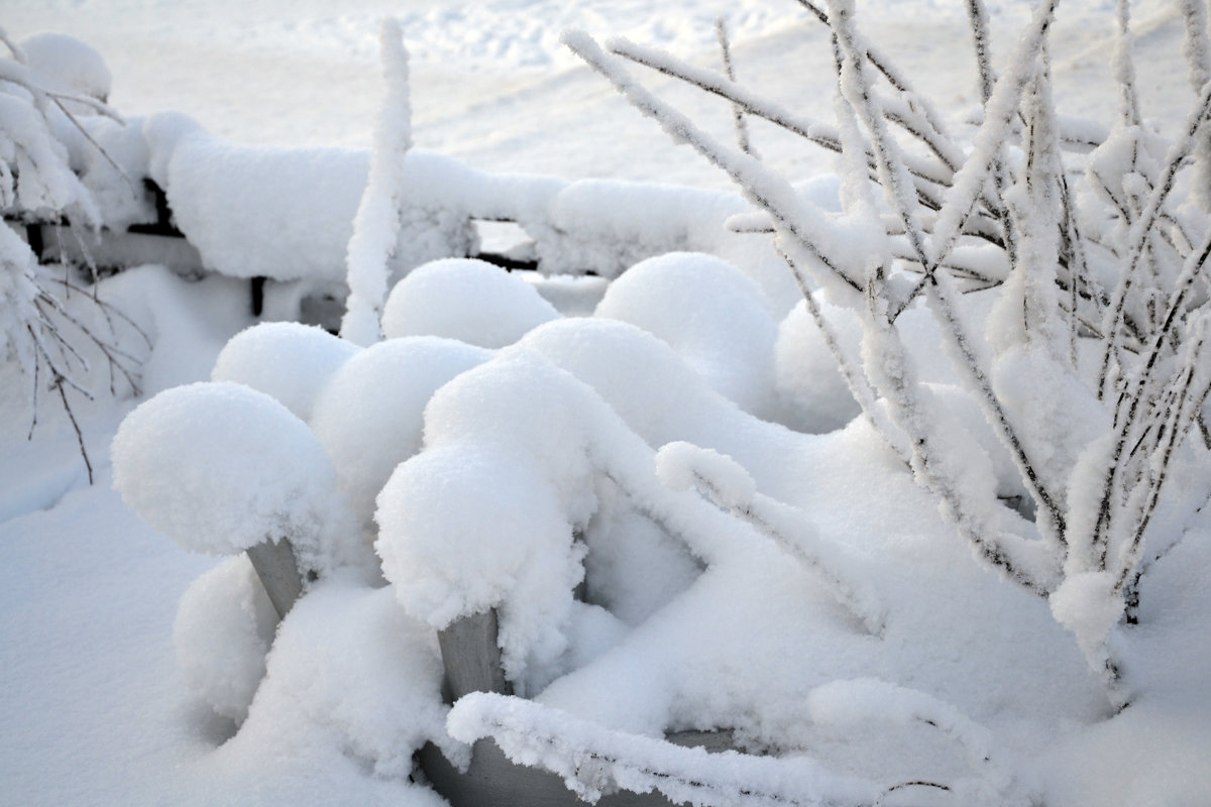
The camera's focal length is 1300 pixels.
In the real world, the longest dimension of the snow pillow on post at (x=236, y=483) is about 30 centimeters.
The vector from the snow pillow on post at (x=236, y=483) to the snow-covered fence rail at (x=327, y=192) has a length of 131 centimeters.
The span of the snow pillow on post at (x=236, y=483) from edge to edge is 18 centimeters.
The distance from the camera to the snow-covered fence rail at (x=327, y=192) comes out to 257 centimeters.
